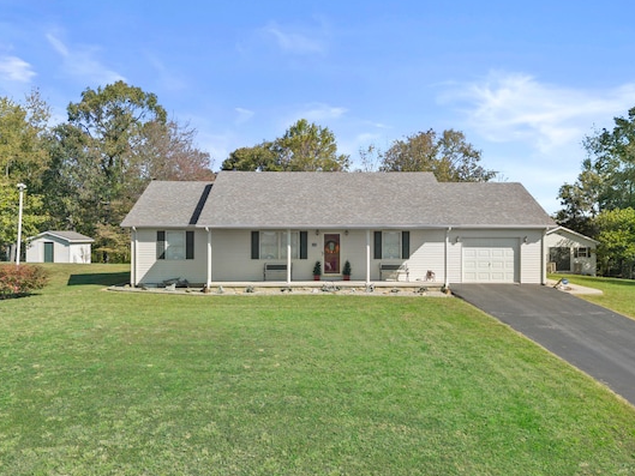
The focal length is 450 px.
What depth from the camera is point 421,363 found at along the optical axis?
858 centimetres

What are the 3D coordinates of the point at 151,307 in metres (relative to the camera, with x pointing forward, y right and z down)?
(14.64, -5.26, 2.21)

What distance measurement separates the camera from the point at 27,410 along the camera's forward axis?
6.32m

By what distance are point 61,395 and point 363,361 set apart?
197 inches

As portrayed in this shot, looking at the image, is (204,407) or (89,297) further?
(89,297)

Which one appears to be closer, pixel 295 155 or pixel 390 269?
pixel 390 269

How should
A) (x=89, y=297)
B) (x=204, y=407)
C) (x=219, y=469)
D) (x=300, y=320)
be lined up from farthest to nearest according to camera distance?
(x=89, y=297)
(x=300, y=320)
(x=204, y=407)
(x=219, y=469)

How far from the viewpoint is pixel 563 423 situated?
19.9ft

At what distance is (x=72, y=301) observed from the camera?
620 inches

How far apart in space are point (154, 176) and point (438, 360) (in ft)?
113

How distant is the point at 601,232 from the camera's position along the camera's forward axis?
95.2ft

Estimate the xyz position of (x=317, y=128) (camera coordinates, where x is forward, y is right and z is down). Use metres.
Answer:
(40.36, 0.02, -9.74)

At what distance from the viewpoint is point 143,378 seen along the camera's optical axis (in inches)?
302

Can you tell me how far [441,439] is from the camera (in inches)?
217

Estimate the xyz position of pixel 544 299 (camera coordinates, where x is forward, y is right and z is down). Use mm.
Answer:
(15505, 7858, 2116)

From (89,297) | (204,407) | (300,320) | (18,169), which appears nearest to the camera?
(204,407)

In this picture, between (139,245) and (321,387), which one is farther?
(139,245)

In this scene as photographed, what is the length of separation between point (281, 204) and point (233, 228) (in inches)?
98.4

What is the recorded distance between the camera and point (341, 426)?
5.85 metres

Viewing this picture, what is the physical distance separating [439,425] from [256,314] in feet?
27.1

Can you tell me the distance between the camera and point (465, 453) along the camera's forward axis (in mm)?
5181

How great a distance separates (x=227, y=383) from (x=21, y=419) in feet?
9.11

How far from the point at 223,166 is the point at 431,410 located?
4088cm
